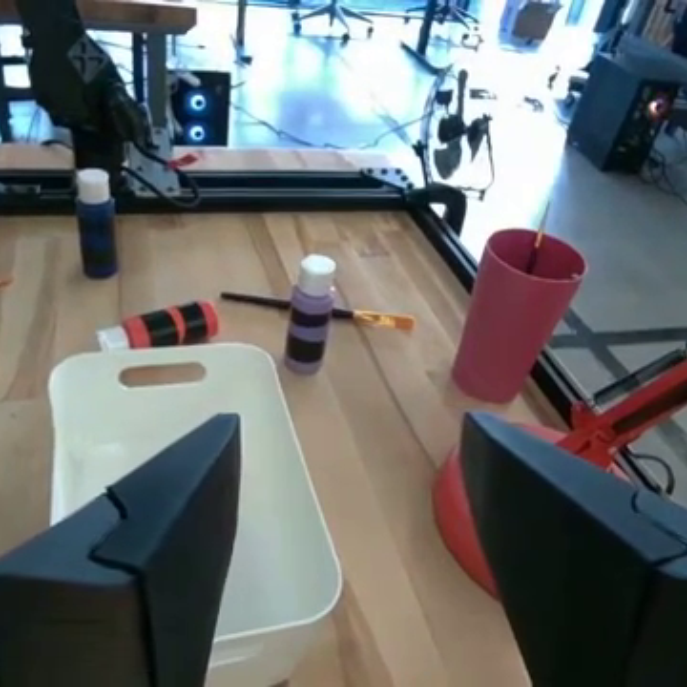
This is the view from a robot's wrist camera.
How far to the left or right of where the gripper is pointing is the pink cup? Tell me briefly. Answer: Best guess: 5.8 inches to the right.
Robot, how far forward along the gripper's axis is the pink cup from your fingertips? Tell me briefly. Answer: Something like 13.4 inches.
